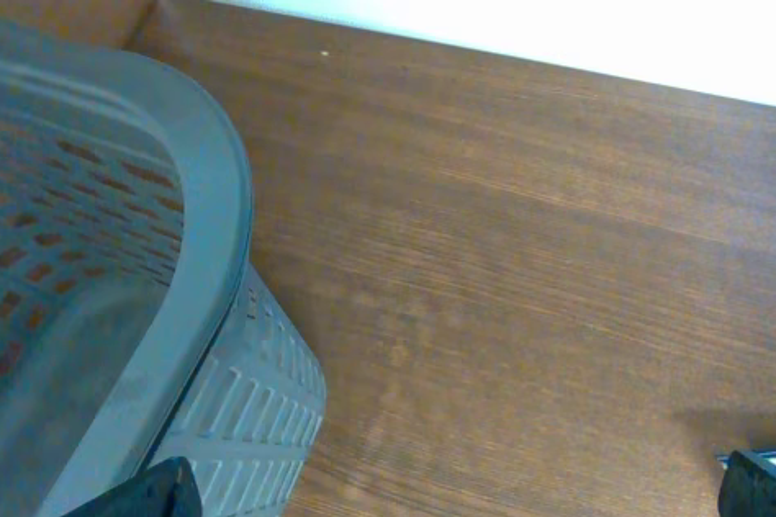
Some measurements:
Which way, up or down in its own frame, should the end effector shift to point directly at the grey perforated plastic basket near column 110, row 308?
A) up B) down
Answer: B) down
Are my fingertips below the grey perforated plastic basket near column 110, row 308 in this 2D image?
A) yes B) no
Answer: A) yes
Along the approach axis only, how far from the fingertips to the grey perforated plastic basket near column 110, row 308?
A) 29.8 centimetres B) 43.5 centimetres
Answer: A) 29.8 centimetres
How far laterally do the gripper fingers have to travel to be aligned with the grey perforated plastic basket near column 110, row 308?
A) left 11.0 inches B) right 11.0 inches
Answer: A) left 11.0 inches
